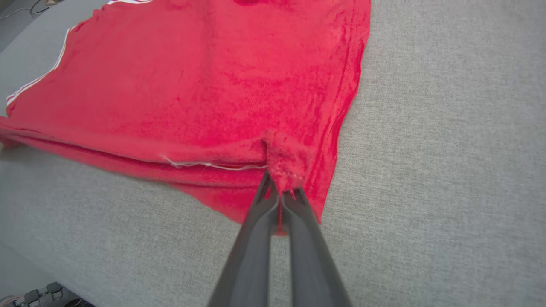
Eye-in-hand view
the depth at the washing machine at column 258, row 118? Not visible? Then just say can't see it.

can't see it

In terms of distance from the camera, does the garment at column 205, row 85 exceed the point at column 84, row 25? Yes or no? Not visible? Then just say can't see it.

No.

